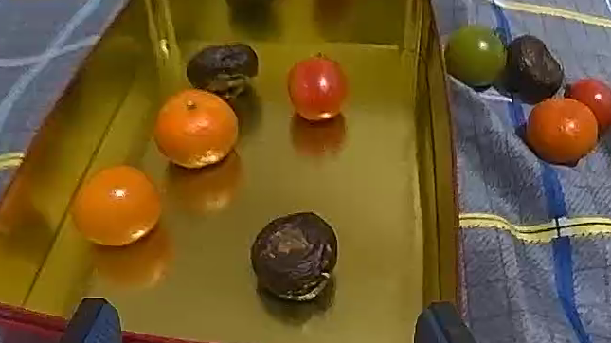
1. What would you say the width of the red tomato seen at (x=317, y=82) is (cm)? No need to be exact. Number only.
3
2. Hey, how wide's the round orange fruit seen at (x=196, y=125) (cm)? No need to be exact. Number only.
4
3. In the actual world, the dark fruit seen at (x=291, y=249) is how far from the tray seen at (x=202, y=241) (cm)? No need to be exact. Number only.
5
